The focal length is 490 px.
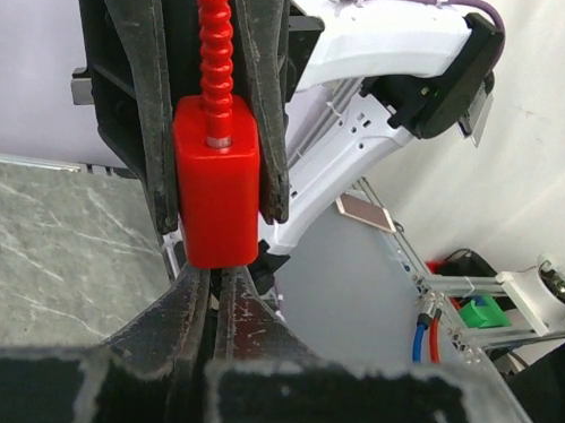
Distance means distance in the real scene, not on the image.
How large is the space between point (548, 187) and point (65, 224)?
2.040m

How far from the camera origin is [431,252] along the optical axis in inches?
87.69

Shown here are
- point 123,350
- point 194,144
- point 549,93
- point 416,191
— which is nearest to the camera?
point 123,350

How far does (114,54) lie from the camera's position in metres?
0.147

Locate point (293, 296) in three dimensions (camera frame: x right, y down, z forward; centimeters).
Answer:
(1.6, 13.0, 75.0)

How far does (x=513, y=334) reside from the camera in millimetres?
991

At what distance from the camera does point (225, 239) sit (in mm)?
110

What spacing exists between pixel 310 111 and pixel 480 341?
1.696ft

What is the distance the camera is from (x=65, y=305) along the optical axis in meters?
0.530

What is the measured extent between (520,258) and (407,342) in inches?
71.77

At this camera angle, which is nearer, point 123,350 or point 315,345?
point 123,350

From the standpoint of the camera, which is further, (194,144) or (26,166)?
(26,166)

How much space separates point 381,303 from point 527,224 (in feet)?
5.671

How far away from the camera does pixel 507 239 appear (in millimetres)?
2368

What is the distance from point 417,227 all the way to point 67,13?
1.670 meters

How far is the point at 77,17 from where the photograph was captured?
581 mm

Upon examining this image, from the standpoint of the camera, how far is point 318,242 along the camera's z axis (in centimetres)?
88.6

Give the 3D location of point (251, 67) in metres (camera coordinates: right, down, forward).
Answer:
(-0.008, -0.035, 0.118)

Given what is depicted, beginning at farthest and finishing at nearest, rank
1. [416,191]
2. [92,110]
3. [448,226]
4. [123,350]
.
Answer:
[448,226] > [416,191] > [92,110] > [123,350]

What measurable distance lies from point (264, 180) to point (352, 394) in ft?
0.269

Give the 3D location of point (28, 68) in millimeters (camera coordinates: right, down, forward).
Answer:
(-327, -185, 600)

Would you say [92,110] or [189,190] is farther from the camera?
[92,110]

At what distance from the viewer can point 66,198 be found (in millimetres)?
639
